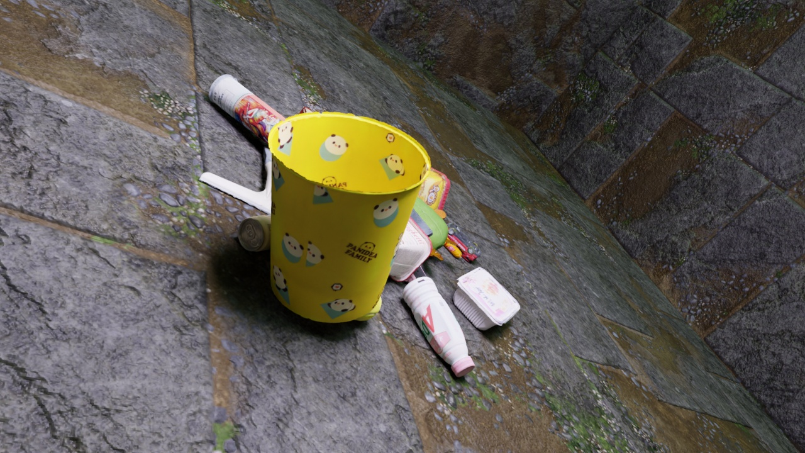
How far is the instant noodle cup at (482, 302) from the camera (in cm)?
130.3
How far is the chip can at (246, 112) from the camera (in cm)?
123.8
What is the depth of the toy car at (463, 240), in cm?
151.2
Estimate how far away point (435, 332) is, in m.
1.055
